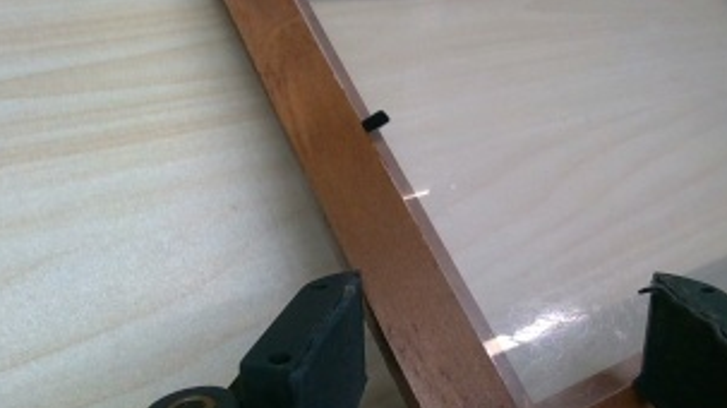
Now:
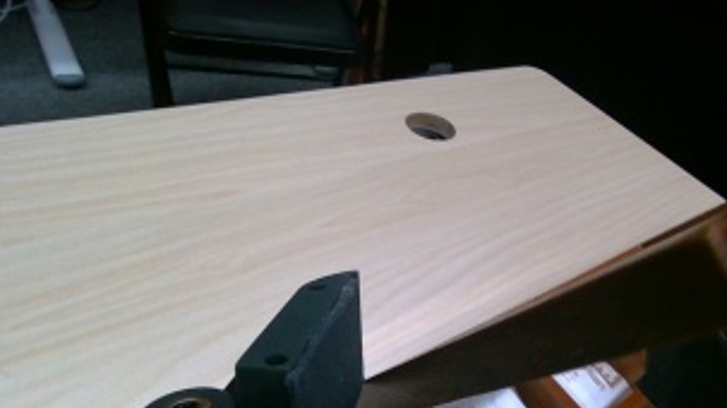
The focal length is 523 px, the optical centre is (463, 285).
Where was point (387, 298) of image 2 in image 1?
[626, 171]
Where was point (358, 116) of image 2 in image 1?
out of view
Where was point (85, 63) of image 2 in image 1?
out of view
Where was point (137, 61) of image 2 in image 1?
out of view
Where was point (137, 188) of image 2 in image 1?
out of view
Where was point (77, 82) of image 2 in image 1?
out of view
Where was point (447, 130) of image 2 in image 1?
out of view
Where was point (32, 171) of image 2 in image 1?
out of view
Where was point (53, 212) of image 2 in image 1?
out of view
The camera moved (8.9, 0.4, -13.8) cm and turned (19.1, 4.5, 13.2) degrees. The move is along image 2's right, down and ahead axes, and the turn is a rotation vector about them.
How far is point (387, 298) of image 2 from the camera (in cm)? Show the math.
Match in image 1: (626, 171)
Lens distortion: small
Corrected for the turn = (626, 171) rotated by (-19.1, -4.5, -13.2) degrees = (569, 318)
Shift in x = 569 - 387 = 182 px
Pixels from centre = 569 - 463 = 106 px
Depth = (focal length * move right - pixels from centre * move ahead) / shift = (523 * 8.9 - 106 * (-13.8)) / 182 = (4654.7 - (-1462.8)) / 182 = 6117.5 / 182 = 33.6 cm
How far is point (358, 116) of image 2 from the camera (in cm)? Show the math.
Match in image 1: out of view, so can't triangulate
Estimated depth ≈ 48.0 cm
